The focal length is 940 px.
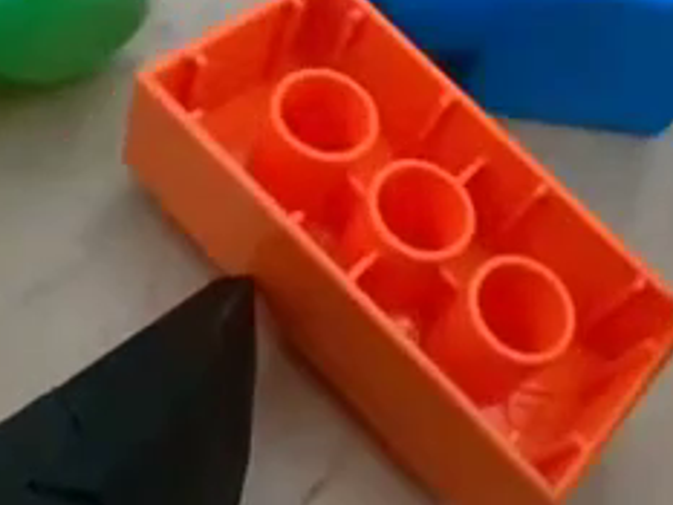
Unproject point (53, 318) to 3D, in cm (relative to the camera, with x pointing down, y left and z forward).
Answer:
(0.8, 3.4, 11.7)

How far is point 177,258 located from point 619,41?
71 millimetres

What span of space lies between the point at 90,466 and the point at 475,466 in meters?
0.050

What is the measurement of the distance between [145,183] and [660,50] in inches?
3.03

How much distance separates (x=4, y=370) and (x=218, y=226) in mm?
30

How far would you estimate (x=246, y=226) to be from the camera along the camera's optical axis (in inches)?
4.28

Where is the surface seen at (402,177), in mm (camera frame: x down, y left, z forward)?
(-9, -8, 110)

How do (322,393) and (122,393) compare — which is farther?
(322,393)

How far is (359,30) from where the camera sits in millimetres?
117

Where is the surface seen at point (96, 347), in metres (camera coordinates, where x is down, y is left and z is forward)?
(0.011, 0.029, 0.117)

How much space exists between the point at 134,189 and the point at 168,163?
0.053ft

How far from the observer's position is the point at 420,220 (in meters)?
0.113

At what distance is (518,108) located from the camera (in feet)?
0.482

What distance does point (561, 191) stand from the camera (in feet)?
0.367

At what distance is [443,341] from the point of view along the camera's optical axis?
0.352ft

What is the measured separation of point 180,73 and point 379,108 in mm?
26

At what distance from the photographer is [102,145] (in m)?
0.129

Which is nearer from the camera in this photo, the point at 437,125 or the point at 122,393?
the point at 122,393

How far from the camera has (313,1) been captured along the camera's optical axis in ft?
0.385

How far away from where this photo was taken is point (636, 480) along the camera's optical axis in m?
0.128
